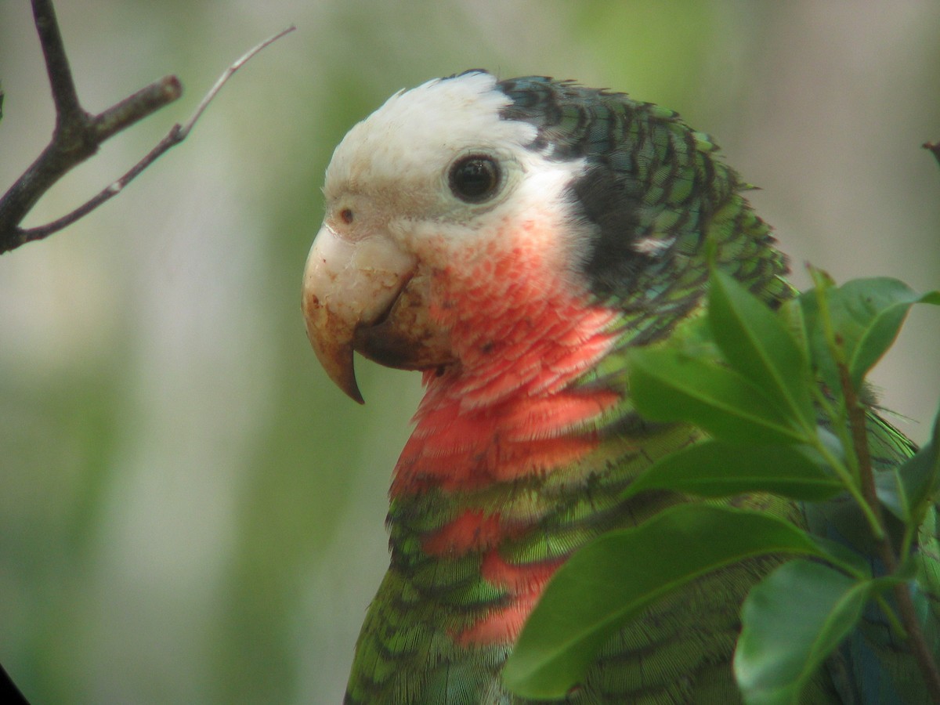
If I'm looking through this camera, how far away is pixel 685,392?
About 20.0 cm from the camera.
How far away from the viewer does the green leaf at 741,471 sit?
The depth is 20.7 cm.
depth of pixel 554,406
Estimated at 29.6 cm.
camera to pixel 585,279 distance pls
Close to 30.4 cm.
